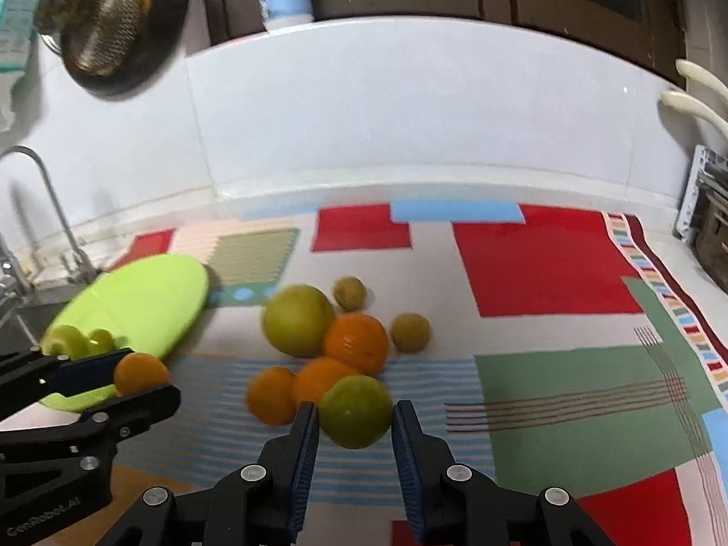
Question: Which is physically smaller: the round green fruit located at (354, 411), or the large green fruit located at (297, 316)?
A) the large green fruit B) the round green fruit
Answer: B)

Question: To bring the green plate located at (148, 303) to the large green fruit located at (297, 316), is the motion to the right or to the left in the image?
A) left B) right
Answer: B)

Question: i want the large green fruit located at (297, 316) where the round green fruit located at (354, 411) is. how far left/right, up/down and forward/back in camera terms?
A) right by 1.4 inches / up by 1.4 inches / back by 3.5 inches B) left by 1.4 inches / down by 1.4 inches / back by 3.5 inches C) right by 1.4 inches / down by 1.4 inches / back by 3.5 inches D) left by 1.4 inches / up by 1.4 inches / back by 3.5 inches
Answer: C)

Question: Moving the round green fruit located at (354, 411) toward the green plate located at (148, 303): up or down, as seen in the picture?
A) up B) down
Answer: A)

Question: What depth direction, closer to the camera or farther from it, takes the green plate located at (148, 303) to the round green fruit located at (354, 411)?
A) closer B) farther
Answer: A)

